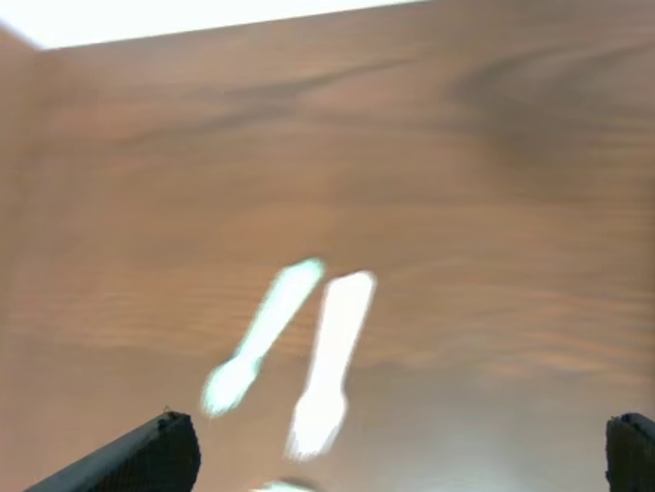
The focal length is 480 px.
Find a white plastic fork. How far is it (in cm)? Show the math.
Pixel: (317, 418)
Edges: (308, 458), (355, 272)
Apparent span = √((355 − 308)² + (458 − 272)²) = 192 px
True span ≈ 16.7 cm
Distance from the camera = focal length × true span / apparent span = 480 × 16.7 / 192 = 41.8 cm
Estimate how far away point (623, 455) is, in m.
0.09
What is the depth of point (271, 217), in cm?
46.6
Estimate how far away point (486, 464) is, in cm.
38.0
